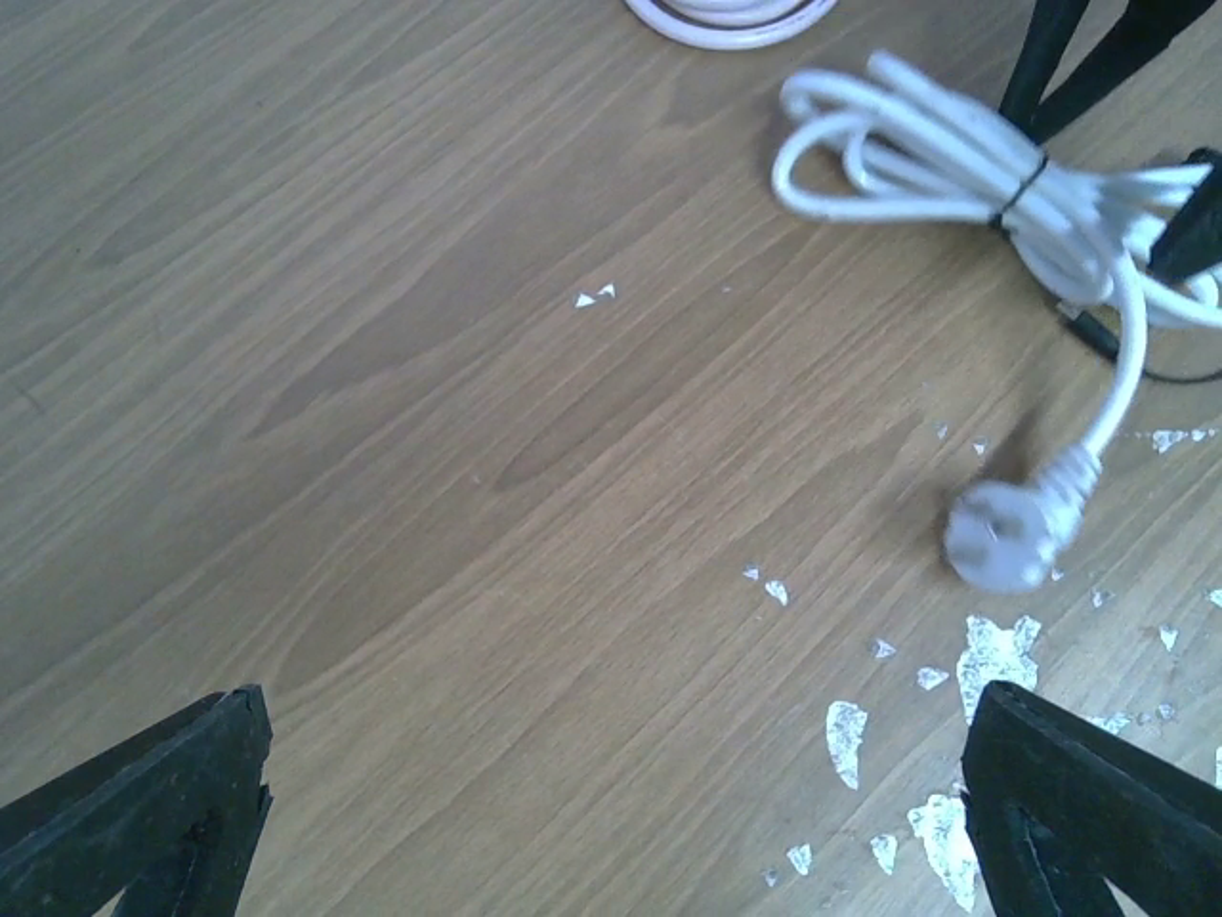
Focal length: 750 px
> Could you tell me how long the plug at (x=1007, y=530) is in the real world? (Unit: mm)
~53 millimetres
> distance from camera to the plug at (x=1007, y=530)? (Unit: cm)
~23.9 centimetres
